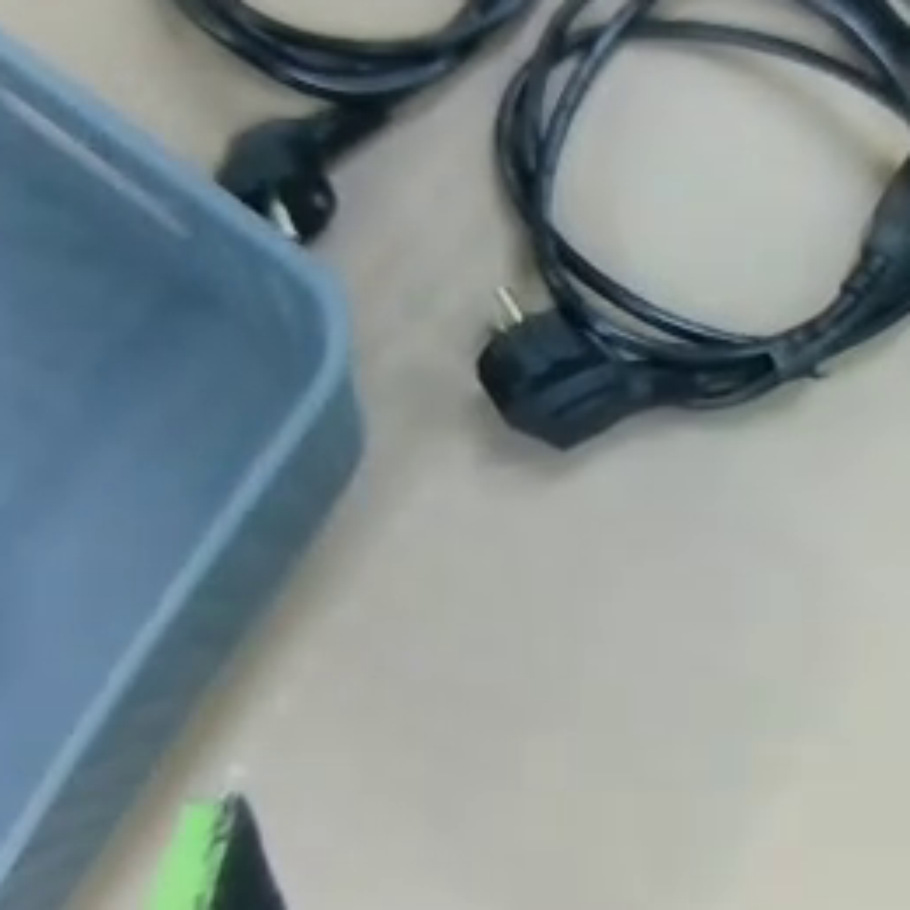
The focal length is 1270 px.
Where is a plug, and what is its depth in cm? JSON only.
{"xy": [558, 386], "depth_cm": 38.0}
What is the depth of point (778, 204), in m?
0.42
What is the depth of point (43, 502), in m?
0.39
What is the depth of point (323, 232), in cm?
41.0
